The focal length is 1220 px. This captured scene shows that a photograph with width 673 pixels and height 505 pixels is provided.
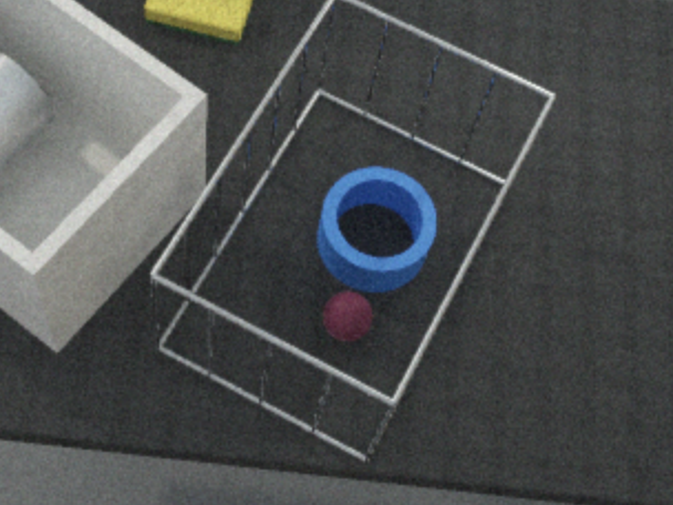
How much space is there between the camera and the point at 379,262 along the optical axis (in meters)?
1.049

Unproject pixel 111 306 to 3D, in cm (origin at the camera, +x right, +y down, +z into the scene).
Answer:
(-19.7, 4.7, 105.8)

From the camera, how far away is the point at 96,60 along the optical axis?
101.2 centimetres

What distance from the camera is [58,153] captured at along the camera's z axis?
3.642 ft

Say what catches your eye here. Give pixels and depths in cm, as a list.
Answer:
- ball [348,315]: 103.3 cm

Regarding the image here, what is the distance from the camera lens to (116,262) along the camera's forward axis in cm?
102.0

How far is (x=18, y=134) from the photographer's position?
3.447ft

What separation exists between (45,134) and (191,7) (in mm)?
187

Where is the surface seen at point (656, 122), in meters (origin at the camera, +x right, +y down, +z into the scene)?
(0.309, -0.126, 1.195)

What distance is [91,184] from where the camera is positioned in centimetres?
110.1

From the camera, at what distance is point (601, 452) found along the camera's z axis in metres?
1.051

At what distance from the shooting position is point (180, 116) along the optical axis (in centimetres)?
94.8
